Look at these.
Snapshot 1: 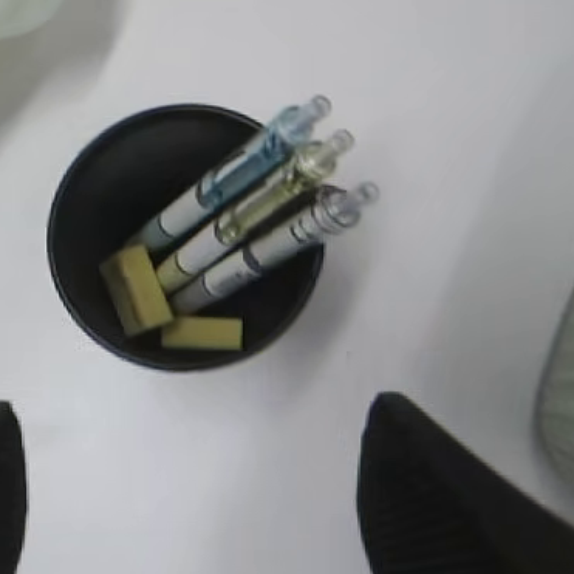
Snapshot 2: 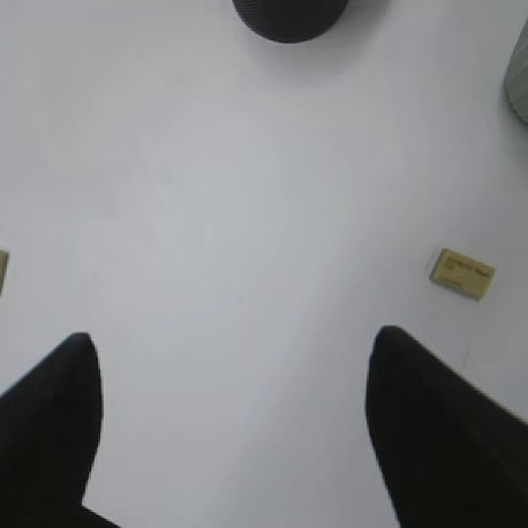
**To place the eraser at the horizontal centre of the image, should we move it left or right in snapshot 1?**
right

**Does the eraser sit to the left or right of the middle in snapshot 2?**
right

